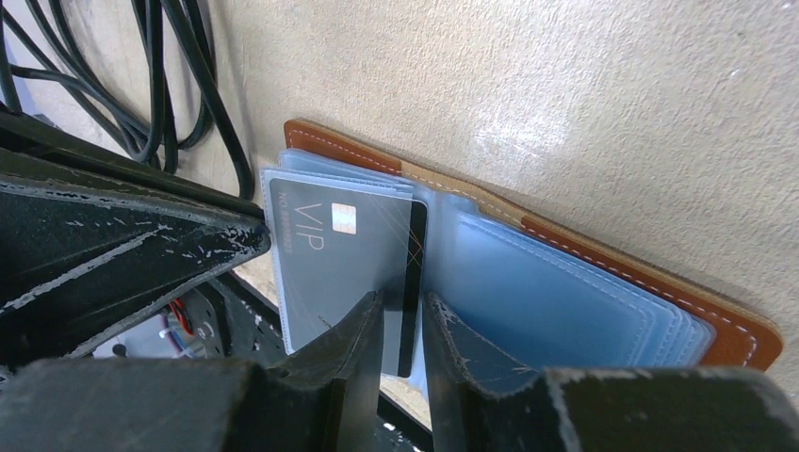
**If we cropped this photo down to only its right half, would the part of the brown card holder near (603, 259) still be in it?**
yes

**Is the part of the brown card holder near (603, 259) lost if only the left half of the frame is kept?**
yes

